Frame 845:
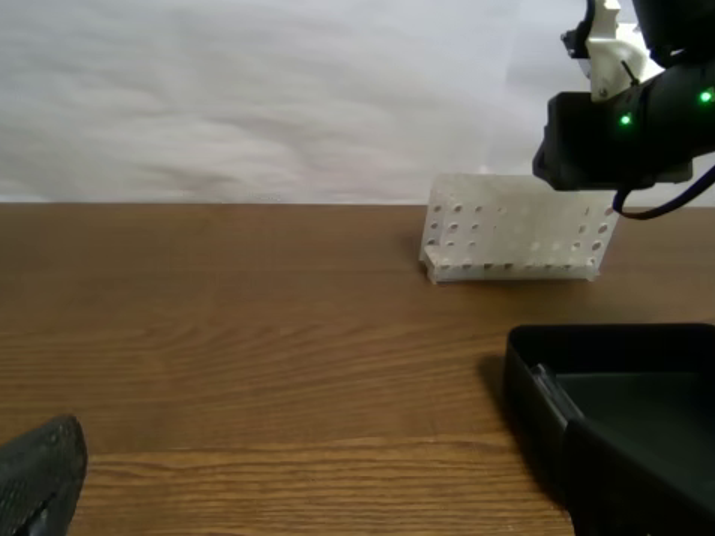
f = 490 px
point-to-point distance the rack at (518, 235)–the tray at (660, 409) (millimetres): 191
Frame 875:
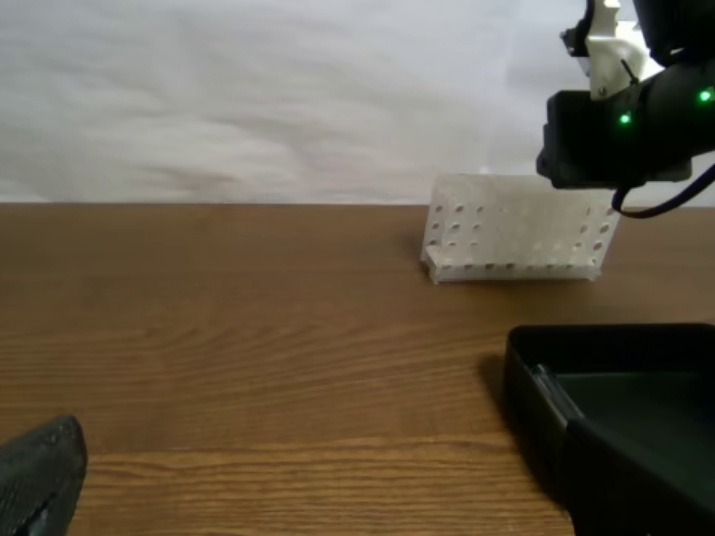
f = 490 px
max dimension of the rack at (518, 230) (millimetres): 189
